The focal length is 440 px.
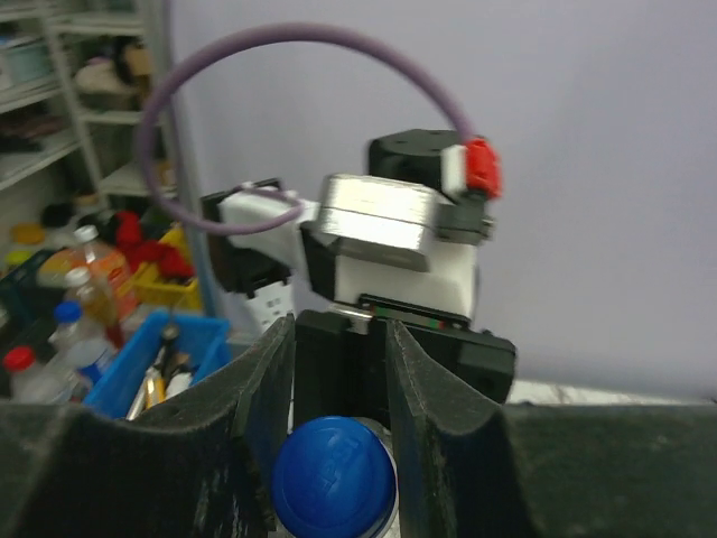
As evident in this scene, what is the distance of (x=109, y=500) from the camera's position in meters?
0.046

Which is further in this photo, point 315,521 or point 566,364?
point 566,364

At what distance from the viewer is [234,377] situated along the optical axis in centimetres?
9.4

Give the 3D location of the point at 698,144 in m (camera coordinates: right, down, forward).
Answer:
(0.464, -0.177, 0.598)

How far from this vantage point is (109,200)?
255.1 cm

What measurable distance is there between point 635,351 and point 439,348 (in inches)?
31.80

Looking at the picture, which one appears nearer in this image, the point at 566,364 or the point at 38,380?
the point at 38,380

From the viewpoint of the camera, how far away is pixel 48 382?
0.676 meters

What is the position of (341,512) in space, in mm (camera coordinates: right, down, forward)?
(-5, 52, 94)

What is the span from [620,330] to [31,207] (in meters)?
3.034

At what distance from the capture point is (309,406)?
186mm

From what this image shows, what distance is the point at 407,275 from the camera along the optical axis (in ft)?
0.599

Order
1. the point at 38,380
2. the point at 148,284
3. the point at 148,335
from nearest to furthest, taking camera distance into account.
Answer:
the point at 38,380 → the point at 148,335 → the point at 148,284

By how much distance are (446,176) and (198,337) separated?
0.732 m

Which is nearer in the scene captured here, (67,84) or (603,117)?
(603,117)

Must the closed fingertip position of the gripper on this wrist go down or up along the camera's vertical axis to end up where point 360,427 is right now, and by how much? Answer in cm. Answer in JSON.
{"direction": "down", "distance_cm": 1.9}

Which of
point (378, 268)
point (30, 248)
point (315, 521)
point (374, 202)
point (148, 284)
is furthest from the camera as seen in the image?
point (30, 248)

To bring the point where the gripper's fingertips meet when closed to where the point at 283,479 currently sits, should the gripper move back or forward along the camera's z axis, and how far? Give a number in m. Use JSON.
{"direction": "back", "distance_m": 0.049}

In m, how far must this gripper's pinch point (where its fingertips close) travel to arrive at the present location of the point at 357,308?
0.044

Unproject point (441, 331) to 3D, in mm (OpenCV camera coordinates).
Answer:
(32, 23, 175)

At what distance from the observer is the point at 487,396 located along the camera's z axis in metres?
0.165

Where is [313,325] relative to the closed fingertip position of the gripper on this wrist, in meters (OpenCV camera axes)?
(-0.014, 0.002, 0.028)

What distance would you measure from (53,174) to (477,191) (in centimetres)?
326.2

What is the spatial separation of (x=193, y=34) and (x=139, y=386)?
576 mm

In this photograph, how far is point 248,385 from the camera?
90 millimetres

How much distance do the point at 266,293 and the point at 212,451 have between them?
0.470 meters

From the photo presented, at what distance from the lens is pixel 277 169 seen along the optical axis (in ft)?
2.323
